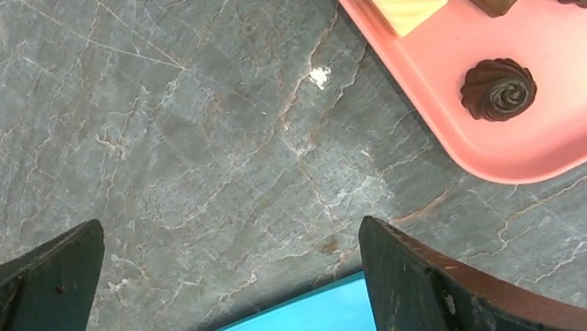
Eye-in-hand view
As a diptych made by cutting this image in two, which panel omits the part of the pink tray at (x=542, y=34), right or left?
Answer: Left.
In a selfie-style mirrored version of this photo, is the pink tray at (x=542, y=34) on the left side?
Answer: Yes.
